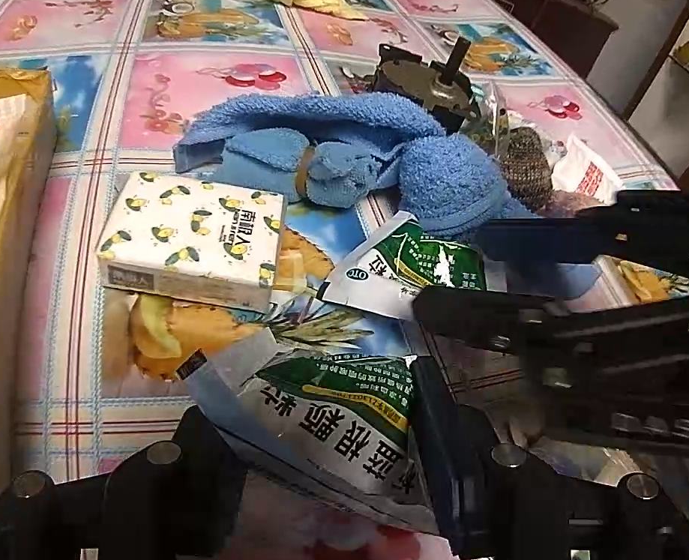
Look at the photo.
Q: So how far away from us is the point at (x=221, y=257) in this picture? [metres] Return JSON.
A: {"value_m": 0.174}
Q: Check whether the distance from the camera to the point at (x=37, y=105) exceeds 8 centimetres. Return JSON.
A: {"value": true}
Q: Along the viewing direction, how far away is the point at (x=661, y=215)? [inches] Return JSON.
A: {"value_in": 5.9}
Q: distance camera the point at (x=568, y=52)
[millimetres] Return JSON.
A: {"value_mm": 1426}
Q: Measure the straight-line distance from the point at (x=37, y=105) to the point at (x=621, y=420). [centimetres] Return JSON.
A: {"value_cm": 25.6}
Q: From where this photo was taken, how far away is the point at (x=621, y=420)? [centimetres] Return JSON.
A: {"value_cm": 8.9}
